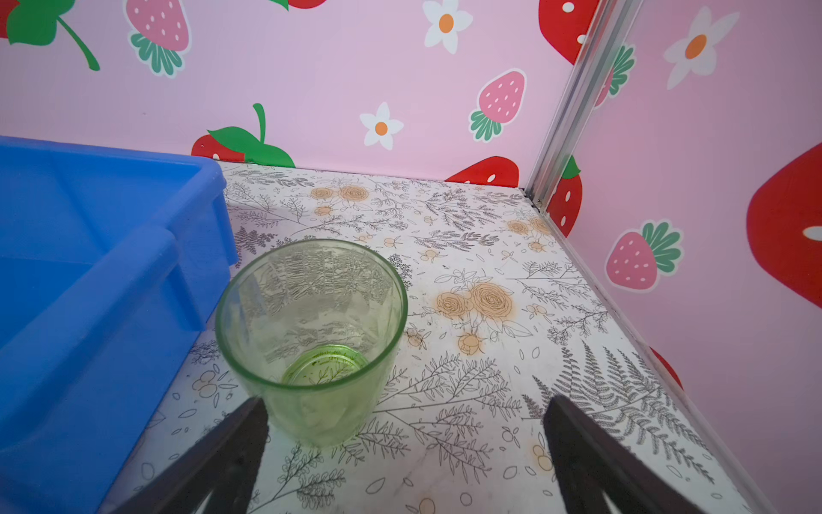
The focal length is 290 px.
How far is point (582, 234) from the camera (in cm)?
41.8
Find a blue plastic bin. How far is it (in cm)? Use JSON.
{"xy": [118, 250], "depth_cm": 12.8}
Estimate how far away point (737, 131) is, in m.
0.24
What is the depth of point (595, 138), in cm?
40.0
